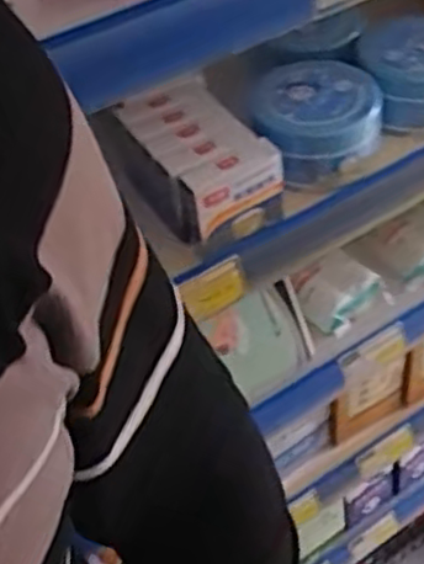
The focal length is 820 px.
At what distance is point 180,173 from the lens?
0.520m

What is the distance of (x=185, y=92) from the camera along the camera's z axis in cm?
56.7

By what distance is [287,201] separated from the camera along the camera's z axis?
23.37 inches

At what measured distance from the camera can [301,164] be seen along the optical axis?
0.573 meters

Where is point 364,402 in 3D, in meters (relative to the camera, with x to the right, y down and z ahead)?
(0.159, 0.124, 0.861)

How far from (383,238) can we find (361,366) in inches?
5.36

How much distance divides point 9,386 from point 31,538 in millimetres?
38

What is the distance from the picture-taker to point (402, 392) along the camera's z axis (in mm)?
889

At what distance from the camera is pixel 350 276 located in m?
0.749

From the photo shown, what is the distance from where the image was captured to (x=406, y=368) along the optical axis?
0.867 meters

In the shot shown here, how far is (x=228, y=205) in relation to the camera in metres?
0.526

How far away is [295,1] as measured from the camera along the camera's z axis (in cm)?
43.0

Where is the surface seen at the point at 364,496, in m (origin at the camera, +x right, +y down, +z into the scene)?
(0.183, 0.255, 0.997)

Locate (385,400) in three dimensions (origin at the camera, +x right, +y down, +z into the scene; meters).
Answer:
(0.185, 0.126, 0.881)

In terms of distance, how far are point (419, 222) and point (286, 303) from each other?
0.583ft

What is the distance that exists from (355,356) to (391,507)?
39.3 centimetres

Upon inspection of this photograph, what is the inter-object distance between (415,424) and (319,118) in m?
0.482
